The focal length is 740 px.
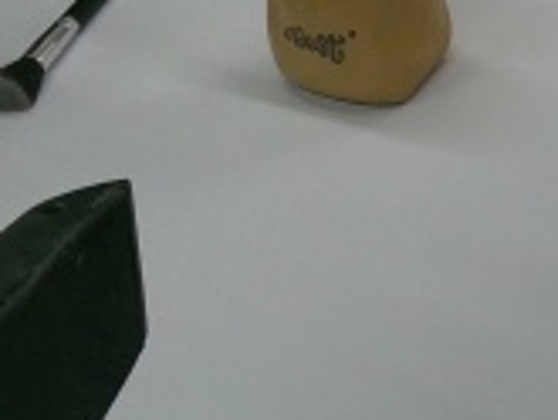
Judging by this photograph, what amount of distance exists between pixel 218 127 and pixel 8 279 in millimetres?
269

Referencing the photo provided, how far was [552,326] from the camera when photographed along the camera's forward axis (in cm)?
22.1

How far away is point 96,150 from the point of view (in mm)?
347

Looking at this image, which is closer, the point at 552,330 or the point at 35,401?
the point at 35,401

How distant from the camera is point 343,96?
1.071 feet

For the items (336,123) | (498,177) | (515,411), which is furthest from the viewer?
(336,123)

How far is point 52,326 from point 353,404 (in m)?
0.155

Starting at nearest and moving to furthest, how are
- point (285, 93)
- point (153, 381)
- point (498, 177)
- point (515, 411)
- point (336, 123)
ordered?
point (515, 411) → point (153, 381) → point (498, 177) → point (336, 123) → point (285, 93)

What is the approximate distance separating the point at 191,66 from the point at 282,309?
18.0cm

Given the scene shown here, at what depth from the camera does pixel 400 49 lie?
304 millimetres

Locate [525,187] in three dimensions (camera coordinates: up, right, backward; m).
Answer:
(0.008, 0.093, -0.268)

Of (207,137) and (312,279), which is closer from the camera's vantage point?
(312,279)

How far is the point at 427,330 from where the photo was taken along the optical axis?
0.232 meters

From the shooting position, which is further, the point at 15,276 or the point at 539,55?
the point at 539,55

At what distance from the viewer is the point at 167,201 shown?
0.308m

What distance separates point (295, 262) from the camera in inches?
10.50

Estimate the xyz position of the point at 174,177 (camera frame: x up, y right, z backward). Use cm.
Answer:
(1.4, -4.3, -32.0)

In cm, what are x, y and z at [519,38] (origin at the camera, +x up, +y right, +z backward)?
(8.4, 11.8, -34.5)

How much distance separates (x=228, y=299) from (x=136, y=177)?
0.294 feet

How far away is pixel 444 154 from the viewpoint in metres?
0.293

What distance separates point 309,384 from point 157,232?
99mm

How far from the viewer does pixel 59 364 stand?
79 mm

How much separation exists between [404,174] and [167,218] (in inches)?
3.74
